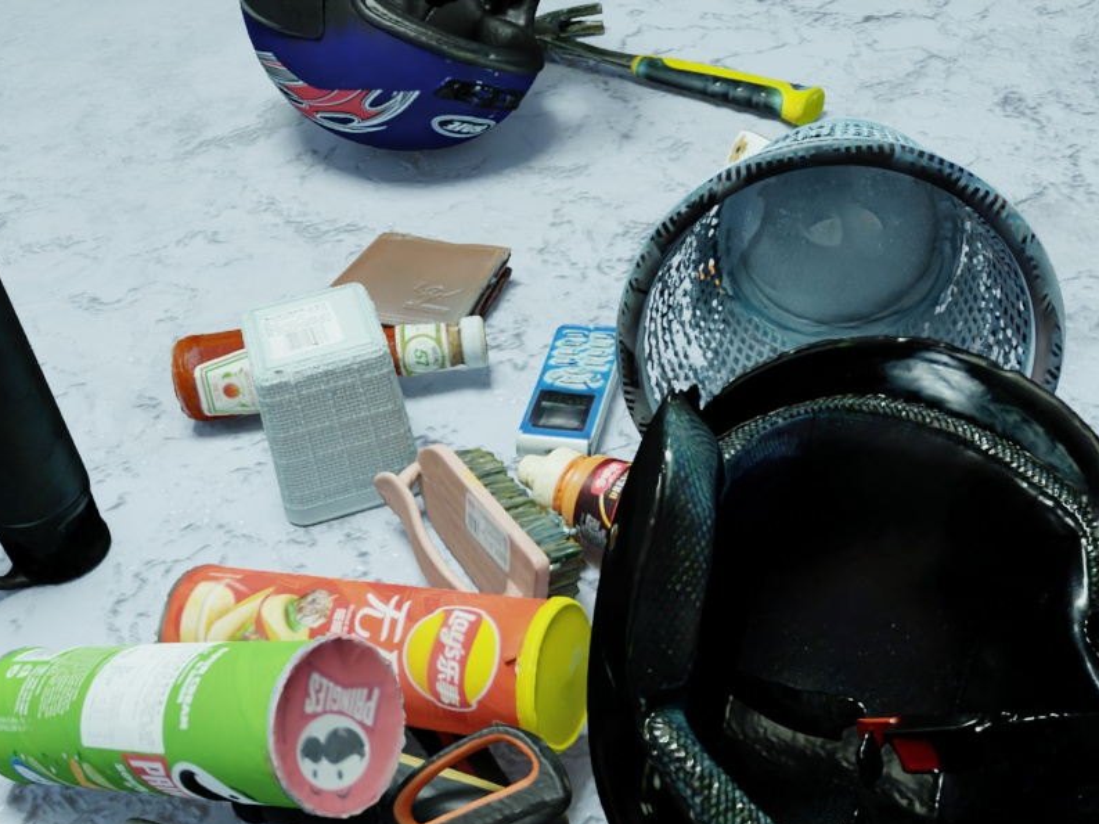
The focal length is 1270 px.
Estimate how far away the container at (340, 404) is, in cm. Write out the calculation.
Edges: (303, 296), (360, 512)
Actual size across the view: about 13.6 cm
Size in pixels = sqrt((360 - 303)^2 + (512 - 296)^2) = 223 px
Depth = focal length * actual size / size in pixels = 1270 * 13.6 / 223 = 77.5 cm
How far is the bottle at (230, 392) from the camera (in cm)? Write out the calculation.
Edges: (171, 380), (486, 340)
Actual size across the view: about 21.0 cm
Size in pixels = sqrt((486 - 171)^2 + (380 - 340)^2) = 318 px
Depth = focal length * actual size / size in pixels = 1270 * 21.0 / 318 = 83.9 cm
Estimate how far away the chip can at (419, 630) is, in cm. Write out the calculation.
Edges: (160, 638), (587, 677)
Actual size across the view: about 21.2 cm
Size in pixels = sqrt((587 - 160)^2 + (677 - 638)^2) = 429 px
Depth = focal length * actual size / size in pixels = 1270 * 21.2 / 429 = 62.8 cm
